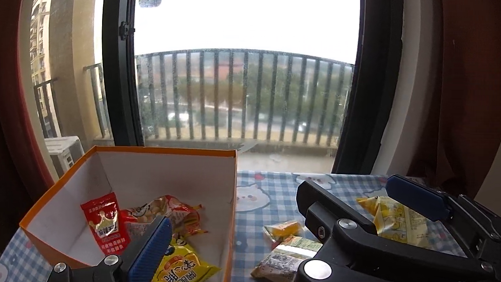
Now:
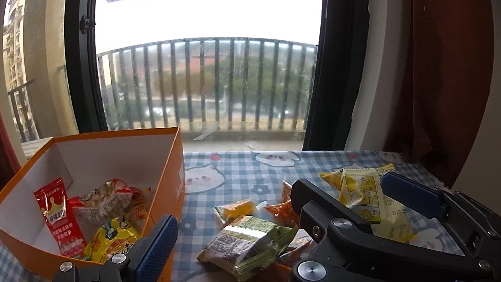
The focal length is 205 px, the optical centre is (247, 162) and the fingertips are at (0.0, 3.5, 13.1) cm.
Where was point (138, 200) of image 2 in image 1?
[190, 217]
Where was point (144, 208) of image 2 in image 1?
[198, 225]
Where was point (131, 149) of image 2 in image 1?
[183, 166]
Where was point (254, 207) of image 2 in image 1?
[300, 228]
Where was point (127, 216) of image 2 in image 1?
[180, 232]
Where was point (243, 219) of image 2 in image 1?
[294, 239]
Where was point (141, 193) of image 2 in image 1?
[194, 210]
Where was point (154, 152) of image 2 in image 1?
[209, 172]
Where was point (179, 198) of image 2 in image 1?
[232, 218]
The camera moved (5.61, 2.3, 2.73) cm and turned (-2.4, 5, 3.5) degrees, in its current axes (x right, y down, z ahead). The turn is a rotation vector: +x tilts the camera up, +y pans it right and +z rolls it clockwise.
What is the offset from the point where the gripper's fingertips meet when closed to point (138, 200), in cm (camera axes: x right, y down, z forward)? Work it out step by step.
Same point in image 1: (190, 217)
Lens distortion: too large to triangulate
Depth by eye ≈ 27.4 cm
Right of the camera ≈ -16.4 cm
Down from the camera ≈ 5.7 cm
Offset = (right, down, depth) - fingertips = (-16.4, 5.7, 27.4) - (0.0, 3.5, 13.1) = (-16.4, 2.2, 14.3) cm
Would the fingertips close on that exact spot? no
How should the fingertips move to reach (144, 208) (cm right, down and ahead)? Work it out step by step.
Same point in image 1: (198, 225)
Lens distortion: too large to triangulate
Depth by eye ≈ 27.4 cm
Right of the camera ≈ -15.3 cm
Down from the camera ≈ 6.8 cm
Offset = (right, down, depth) - fingertips = (-15.3, 6.8, 27.4) - (0.0, 3.5, 13.1) = (-15.3, 3.3, 14.3) cm
Would the fingertips close on that exact spot? no
